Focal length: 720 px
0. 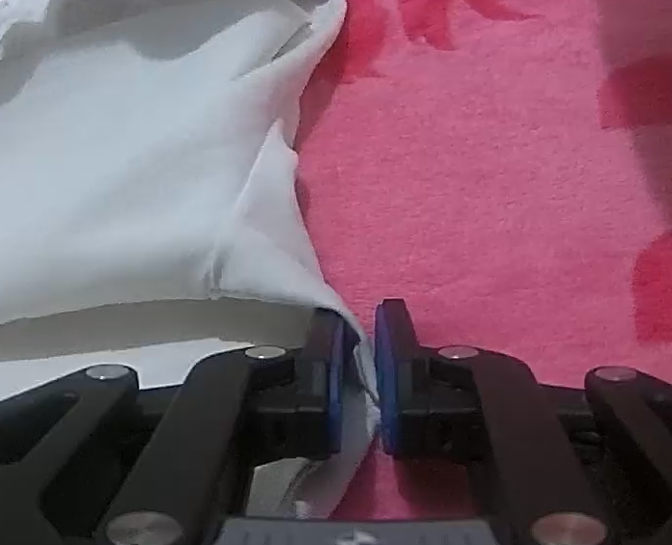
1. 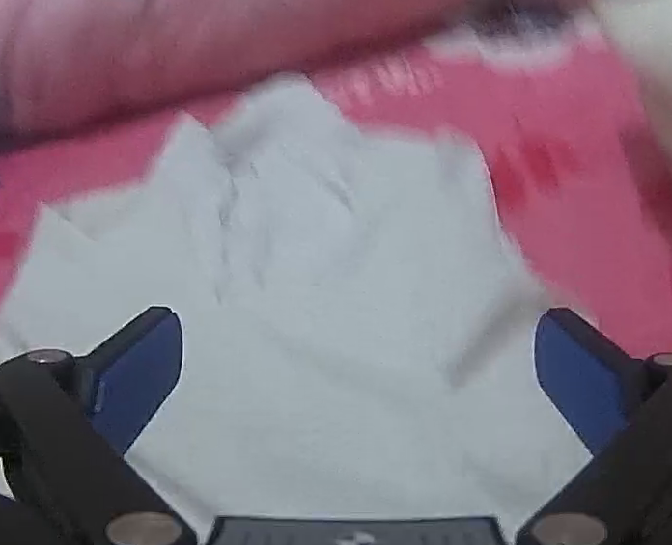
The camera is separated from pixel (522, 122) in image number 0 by 20.5 cm.
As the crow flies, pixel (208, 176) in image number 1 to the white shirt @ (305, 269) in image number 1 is 16.2 cm.
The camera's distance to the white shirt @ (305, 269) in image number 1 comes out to 48.6 cm.
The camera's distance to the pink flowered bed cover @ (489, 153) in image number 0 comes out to 19.5 cm.
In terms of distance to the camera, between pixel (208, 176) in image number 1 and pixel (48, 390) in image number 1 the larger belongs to pixel (208, 176) in image number 1.
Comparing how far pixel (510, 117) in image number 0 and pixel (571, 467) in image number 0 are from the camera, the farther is pixel (510, 117) in image number 0.
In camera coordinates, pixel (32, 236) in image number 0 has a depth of 15.4 cm.
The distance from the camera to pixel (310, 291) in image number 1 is 45.3 cm.
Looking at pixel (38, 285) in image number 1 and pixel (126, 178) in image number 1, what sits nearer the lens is pixel (38, 285) in image number 1.
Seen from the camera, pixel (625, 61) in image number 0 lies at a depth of 22.2 cm.
